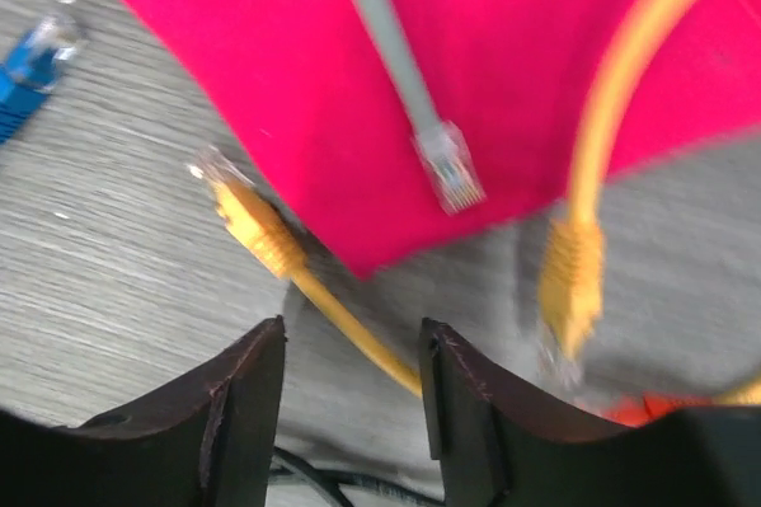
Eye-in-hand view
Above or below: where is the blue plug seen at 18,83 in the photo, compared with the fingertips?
above

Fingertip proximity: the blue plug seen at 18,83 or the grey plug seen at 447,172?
the grey plug

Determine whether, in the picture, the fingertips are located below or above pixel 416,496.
above

